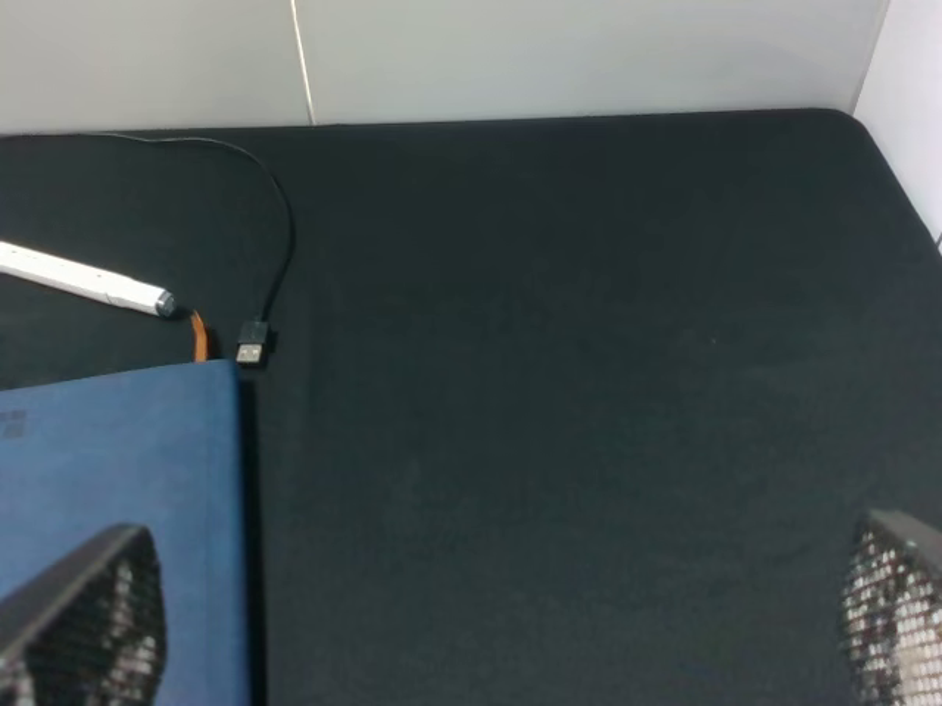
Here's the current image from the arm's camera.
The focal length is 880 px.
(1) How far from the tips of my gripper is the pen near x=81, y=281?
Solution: about 44.2 centimetres
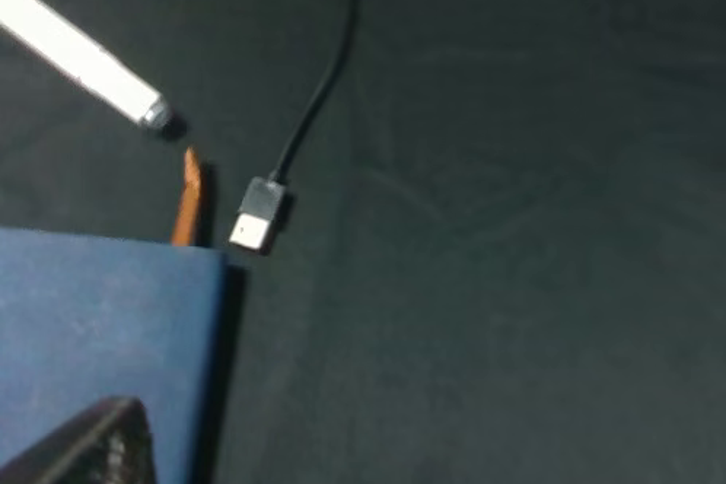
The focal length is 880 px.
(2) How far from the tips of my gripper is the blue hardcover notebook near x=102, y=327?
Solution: about 23.1 centimetres
